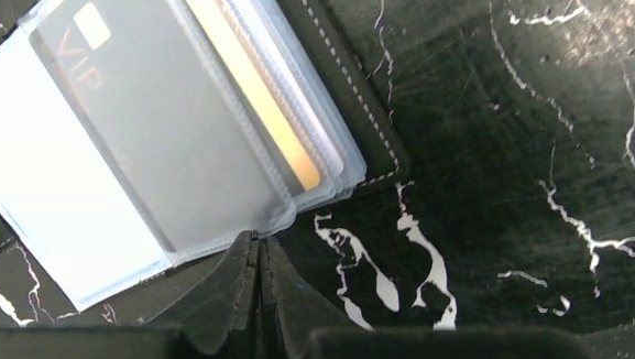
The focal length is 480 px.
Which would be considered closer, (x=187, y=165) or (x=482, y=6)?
(x=482, y=6)

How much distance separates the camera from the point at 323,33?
12.8 cm

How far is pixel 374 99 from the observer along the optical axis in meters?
0.134

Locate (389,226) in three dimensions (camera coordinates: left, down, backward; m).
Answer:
(-0.022, 0.015, -0.153)

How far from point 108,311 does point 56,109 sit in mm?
93

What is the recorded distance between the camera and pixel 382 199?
15.0cm

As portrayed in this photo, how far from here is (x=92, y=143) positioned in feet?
0.500

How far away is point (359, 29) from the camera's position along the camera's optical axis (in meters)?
0.132

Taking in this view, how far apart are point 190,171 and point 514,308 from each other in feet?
0.360

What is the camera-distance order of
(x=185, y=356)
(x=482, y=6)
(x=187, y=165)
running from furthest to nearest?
(x=187, y=165) > (x=482, y=6) > (x=185, y=356)

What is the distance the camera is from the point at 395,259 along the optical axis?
0.157 meters

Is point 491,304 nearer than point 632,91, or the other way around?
point 632,91

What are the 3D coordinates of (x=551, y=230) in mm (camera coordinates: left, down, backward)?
(-66, 15, -143)

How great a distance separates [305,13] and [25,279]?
0.574 feet

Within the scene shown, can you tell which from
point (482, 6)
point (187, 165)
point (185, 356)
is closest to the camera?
point (185, 356)

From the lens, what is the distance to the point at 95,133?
0.494 ft

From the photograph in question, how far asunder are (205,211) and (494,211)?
0.286 feet

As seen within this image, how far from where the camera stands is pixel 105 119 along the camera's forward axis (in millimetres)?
147

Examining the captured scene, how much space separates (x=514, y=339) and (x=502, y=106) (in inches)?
4.26

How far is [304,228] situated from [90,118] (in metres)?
0.079

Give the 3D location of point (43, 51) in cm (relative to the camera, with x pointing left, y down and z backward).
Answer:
(8.8, -4.1, -14.4)

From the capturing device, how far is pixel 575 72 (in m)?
0.126

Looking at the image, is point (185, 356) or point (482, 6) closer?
point (185, 356)
